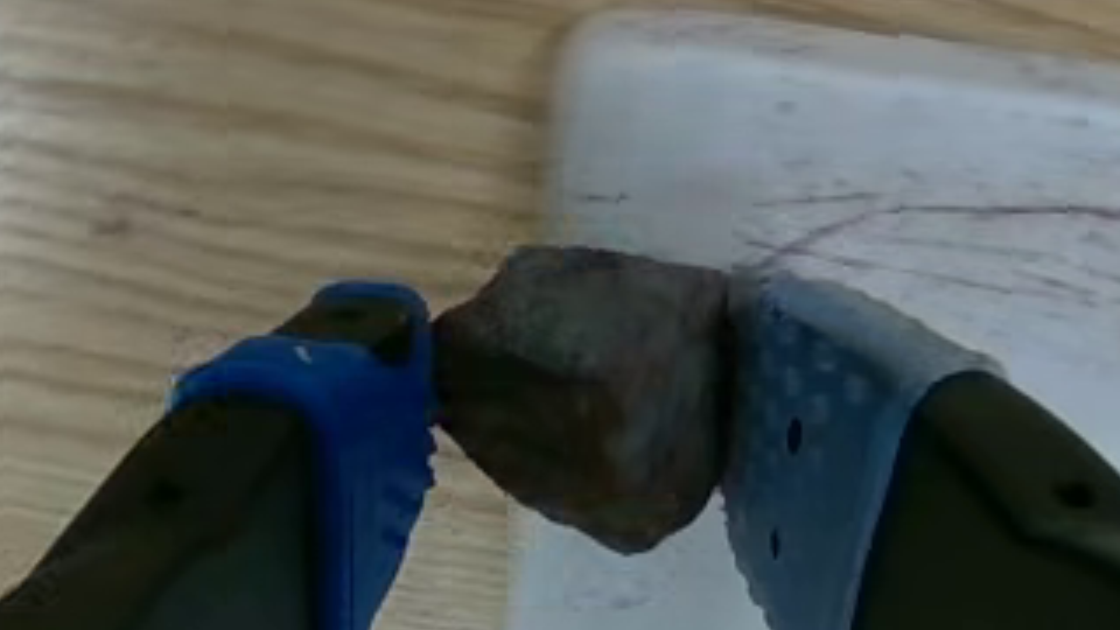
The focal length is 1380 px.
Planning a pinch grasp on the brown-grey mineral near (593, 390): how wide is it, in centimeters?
I'd estimate 2.8 centimeters.
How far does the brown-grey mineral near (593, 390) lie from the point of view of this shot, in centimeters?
It's about 12.4 centimeters away.
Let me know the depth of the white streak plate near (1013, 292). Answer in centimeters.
Roughly 10.9 centimeters.
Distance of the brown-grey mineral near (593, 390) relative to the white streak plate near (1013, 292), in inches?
Straight line: 1.4 inches.
